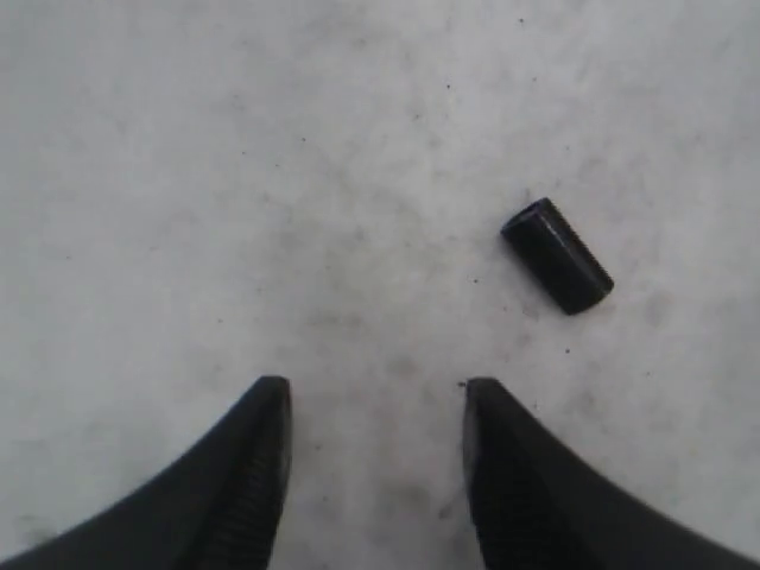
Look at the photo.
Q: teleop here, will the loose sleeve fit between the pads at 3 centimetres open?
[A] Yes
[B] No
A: [A]
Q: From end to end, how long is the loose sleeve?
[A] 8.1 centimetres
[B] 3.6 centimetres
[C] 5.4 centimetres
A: [B]
